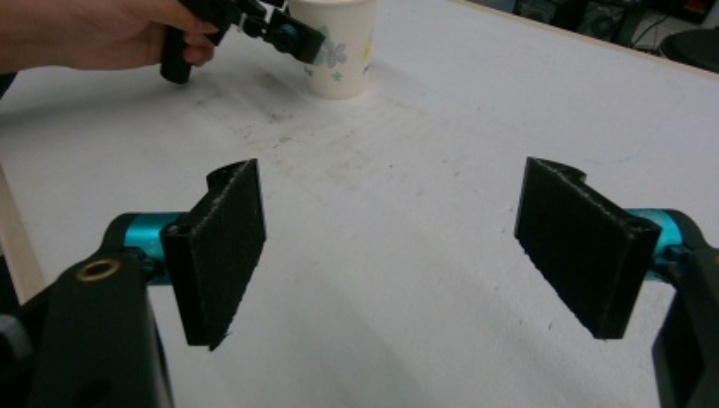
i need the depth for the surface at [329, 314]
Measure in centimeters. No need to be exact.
18 centimeters
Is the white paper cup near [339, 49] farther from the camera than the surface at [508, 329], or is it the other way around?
The white paper cup near [339, 49]
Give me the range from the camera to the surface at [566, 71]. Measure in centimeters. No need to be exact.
35 centimeters
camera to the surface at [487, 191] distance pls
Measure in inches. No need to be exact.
9 inches
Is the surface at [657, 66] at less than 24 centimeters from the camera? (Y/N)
N
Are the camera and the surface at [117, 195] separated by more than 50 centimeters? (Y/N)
N
